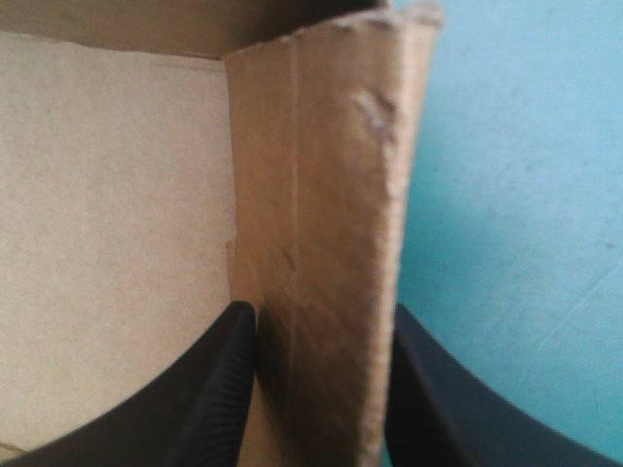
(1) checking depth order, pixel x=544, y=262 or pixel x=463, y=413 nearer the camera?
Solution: Pixel x=463, y=413.
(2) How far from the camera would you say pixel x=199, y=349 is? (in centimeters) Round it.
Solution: 9 cm.
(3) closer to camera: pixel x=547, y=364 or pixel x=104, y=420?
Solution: Pixel x=104, y=420.
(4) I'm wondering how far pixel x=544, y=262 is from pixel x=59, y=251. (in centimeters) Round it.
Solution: 18 cm.
